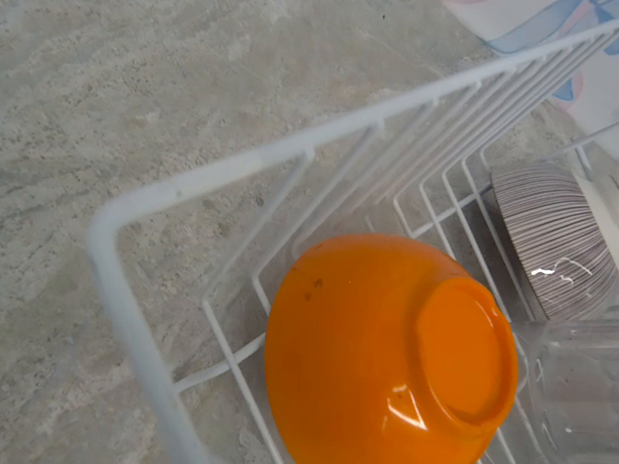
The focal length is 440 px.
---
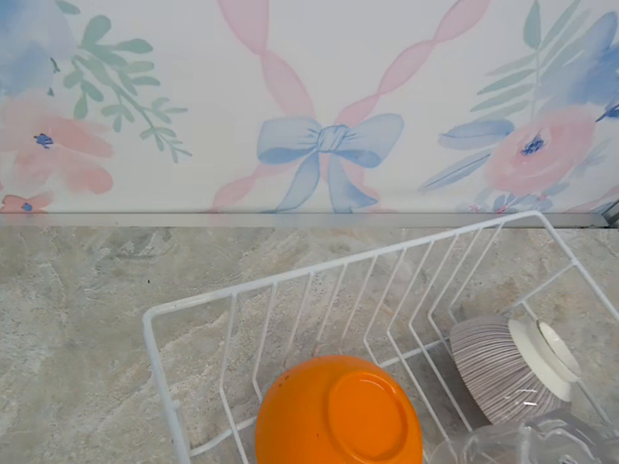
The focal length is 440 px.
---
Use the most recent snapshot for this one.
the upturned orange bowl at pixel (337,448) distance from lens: 25.0 centimetres
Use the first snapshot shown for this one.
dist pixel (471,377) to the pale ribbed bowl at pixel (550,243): 12.5 centimetres
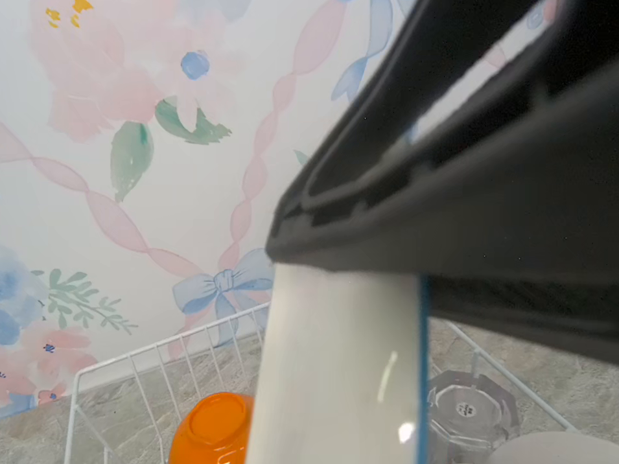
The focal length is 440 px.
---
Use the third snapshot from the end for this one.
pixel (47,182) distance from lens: 17.2 centimetres
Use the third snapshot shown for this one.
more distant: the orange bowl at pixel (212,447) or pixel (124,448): pixel (124,448)
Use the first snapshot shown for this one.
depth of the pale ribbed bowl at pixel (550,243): 24.6 centimetres
